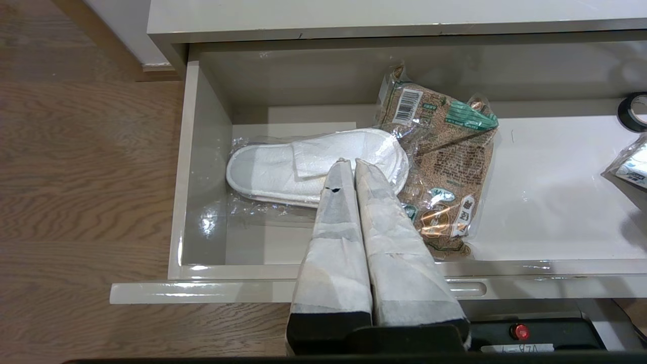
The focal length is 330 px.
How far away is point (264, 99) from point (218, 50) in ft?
0.475

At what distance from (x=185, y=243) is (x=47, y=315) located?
84.1 cm

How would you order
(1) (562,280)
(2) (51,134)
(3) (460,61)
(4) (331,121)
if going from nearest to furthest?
(1) (562,280) → (3) (460,61) → (4) (331,121) → (2) (51,134)

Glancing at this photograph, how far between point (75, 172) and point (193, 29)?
34.32 inches

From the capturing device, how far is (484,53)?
41.8cm

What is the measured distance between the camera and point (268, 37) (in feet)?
1.252

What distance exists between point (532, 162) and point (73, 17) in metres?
1.064

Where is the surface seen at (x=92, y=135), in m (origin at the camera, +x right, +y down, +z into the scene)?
(-0.710, -0.165, 1.021)

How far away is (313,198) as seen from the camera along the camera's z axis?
18.38 inches

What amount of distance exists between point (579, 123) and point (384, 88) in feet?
1.182

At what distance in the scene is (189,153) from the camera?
15.46 inches

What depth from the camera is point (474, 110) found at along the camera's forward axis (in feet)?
1.564

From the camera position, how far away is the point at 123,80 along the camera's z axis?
1.067 meters

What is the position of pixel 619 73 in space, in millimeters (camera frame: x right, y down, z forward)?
(443, -171, 478)

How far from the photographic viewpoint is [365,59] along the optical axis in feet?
1.427

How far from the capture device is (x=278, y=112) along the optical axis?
0.577m

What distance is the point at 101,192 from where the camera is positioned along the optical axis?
0.974 metres

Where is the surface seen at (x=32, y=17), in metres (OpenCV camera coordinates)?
(-1.006, -0.597, 1.149)

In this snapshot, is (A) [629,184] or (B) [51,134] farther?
(B) [51,134]

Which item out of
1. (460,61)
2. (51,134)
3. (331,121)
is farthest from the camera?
(51,134)

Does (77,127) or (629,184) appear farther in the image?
(77,127)

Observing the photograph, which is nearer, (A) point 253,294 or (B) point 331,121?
(A) point 253,294

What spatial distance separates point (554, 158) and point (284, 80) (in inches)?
18.14
